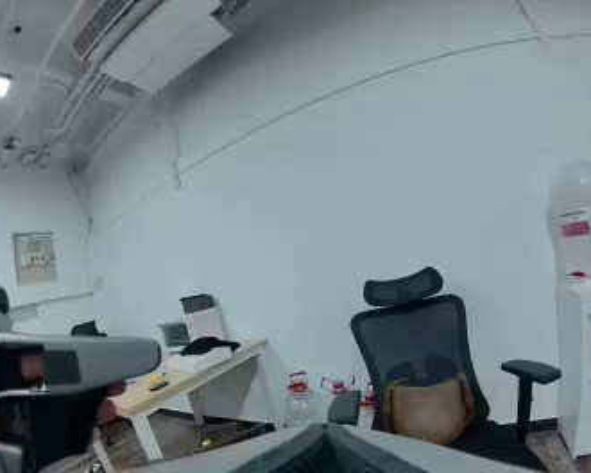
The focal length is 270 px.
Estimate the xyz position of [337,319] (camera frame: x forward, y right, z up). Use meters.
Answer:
(1.474, 0.240, -0.475)

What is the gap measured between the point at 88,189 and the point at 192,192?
2.005 meters

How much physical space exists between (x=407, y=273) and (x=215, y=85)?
1.958 meters

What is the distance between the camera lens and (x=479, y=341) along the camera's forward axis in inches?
43.73

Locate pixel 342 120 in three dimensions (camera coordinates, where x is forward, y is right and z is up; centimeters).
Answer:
(152.8, 26.1, 67.2)

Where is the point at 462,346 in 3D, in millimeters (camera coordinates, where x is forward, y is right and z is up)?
(913, 690, -433)

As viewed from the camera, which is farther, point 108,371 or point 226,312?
point 226,312

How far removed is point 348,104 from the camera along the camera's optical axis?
151.6 cm

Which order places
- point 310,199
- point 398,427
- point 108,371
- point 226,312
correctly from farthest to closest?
point 226,312 > point 310,199 > point 398,427 > point 108,371

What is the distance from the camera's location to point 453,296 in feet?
3.494

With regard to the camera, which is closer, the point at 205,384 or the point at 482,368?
the point at 482,368

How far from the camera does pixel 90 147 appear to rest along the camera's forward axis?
2.689 metres

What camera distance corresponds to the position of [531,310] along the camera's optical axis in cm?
100.3

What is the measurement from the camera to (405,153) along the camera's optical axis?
1356mm

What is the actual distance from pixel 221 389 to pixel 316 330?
102.9cm

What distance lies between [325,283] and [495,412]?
122.9 cm

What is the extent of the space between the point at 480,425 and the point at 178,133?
271.8 centimetres

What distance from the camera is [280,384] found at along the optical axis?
1635mm

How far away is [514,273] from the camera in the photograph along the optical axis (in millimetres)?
1062

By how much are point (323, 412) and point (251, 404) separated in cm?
78.4

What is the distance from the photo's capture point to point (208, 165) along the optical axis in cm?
199.3

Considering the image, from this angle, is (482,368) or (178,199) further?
(178,199)

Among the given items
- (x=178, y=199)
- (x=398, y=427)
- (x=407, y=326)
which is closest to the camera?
(x=398, y=427)
